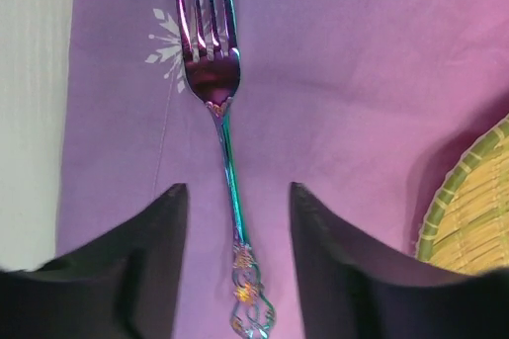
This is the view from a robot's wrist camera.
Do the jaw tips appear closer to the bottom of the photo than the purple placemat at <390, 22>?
Yes.
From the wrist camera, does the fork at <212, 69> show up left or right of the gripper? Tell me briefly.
Left, as far as I can tell.
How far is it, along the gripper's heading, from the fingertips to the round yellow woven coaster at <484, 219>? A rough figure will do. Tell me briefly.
About 3 cm along the axis.
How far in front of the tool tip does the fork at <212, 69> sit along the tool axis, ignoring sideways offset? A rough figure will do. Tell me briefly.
6 cm forward.
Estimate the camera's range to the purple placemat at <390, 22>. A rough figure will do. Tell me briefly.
Somewhere near 18 cm.
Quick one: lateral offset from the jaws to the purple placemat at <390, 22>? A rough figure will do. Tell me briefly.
7 cm right or so.
